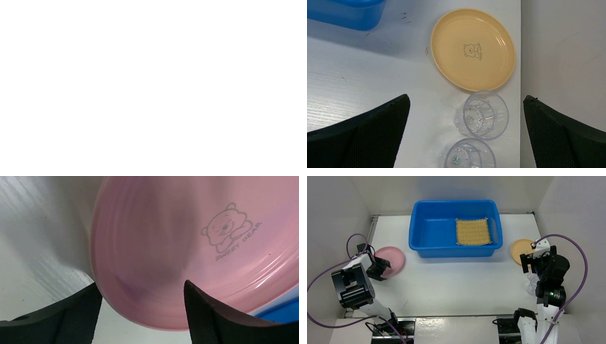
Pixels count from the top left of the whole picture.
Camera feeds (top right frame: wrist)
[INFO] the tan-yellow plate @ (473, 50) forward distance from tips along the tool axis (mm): 256
